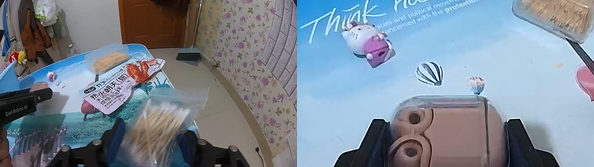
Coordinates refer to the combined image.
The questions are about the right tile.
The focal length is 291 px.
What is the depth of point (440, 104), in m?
0.111
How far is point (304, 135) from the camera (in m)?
0.151
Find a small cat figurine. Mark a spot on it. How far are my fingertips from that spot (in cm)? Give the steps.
Where the fingertips would meet: at (446, 126), depth ≈ 13.1 cm
Small cat figurine: at (369, 41), depth ≈ 17.8 cm
Ahead = object depth - fingertip depth = 17.8 - 13.1 = 4.7 cm
Right of the fingertips ≈ -4.8 cm
Down from the fingertips ≈ -4.1 cm
Distance = sqrt(ahead^2 + right^2 + down^2) = sqrt(4.7^2 + (-4.8)^2 + (-4.1)^2) = 7.9 cm
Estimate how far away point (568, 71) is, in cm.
17.8
